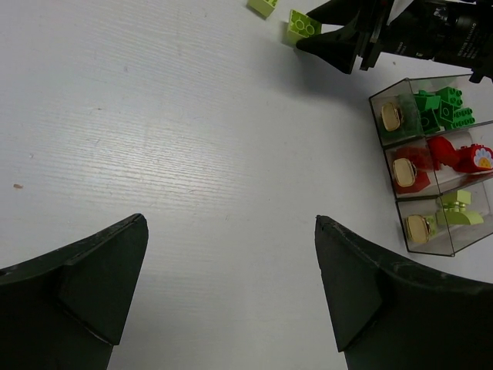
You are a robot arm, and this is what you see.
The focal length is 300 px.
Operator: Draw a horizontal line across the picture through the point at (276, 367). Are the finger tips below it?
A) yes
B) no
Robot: B
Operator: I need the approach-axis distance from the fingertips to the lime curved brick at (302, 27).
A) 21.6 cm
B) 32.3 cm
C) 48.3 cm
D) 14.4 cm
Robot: B
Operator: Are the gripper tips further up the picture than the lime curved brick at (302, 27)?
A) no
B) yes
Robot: A
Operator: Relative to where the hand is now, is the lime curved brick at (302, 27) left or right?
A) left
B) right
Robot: B
